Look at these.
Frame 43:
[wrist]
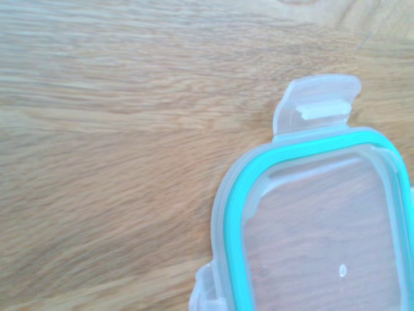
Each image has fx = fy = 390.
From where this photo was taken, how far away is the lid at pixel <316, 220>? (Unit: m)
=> 0.186 meters
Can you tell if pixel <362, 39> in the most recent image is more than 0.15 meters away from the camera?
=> yes
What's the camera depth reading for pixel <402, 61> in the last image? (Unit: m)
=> 0.237 meters
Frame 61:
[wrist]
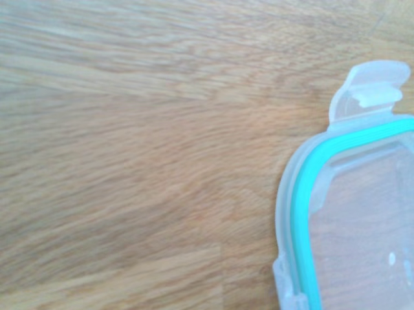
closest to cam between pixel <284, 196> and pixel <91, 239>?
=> pixel <91, 239>
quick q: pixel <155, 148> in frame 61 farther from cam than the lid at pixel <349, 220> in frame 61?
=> no
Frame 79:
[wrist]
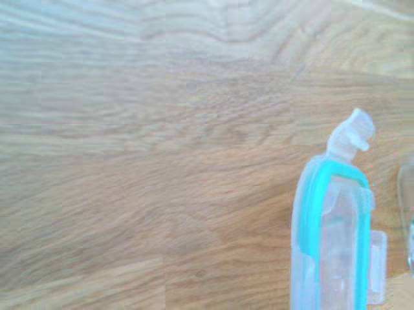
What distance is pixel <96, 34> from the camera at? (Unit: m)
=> 0.173 meters
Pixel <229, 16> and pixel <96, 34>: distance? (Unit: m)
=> 0.080 meters
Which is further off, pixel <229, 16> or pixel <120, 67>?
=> pixel <229, 16>
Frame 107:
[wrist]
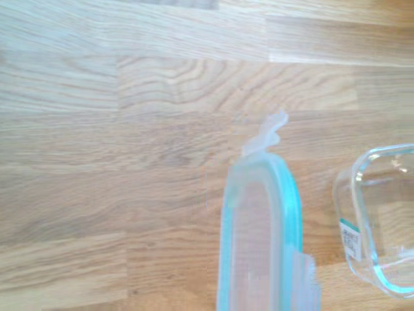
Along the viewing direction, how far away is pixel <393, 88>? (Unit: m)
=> 0.438 meters
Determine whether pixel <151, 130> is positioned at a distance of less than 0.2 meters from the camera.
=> no
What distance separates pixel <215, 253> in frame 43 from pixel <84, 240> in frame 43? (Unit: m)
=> 0.052 meters
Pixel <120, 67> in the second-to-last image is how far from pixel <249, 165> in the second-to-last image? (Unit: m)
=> 0.088 meters
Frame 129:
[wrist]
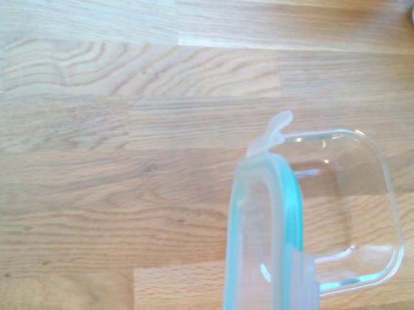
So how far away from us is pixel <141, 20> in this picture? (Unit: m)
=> 0.368 meters
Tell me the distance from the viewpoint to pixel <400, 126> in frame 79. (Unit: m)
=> 0.312 meters
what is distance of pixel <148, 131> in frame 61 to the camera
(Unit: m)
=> 0.117 meters
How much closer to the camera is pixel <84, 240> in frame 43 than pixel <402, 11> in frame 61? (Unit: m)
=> 0.088 meters
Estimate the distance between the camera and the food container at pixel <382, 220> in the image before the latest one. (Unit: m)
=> 0.395 meters
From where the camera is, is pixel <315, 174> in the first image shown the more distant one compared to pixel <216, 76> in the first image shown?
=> yes
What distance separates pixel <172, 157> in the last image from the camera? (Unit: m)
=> 0.347 meters
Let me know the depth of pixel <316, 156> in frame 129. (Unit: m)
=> 0.379 meters
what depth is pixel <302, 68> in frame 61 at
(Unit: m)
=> 0.162 meters
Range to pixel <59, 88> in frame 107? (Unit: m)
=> 0.315 meters
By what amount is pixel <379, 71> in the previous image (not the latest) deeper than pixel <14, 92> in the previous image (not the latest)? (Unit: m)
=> 0.133 meters
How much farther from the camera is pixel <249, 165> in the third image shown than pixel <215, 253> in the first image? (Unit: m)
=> 0.066 meters
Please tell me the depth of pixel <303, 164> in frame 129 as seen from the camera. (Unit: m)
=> 0.375 meters
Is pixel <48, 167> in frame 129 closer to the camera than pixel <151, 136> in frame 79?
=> no
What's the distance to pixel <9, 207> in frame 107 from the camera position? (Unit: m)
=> 0.286 meters
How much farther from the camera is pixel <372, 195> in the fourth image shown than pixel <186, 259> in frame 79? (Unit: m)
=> 0.205 meters
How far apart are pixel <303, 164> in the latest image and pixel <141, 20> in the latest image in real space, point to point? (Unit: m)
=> 0.206 meters
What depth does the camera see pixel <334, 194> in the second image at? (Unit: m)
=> 0.171 meters
